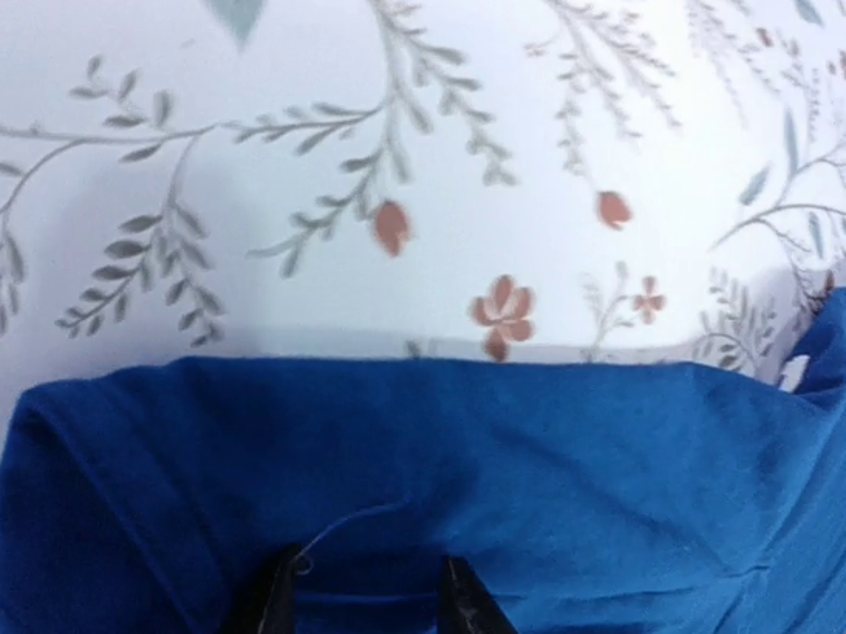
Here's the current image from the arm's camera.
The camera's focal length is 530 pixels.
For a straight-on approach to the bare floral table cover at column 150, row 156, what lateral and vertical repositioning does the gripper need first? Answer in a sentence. You'd go 4cm to the left and 8cm up.
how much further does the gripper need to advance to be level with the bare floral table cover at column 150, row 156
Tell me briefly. Close to 2cm.
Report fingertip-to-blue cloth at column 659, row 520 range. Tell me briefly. 8cm.
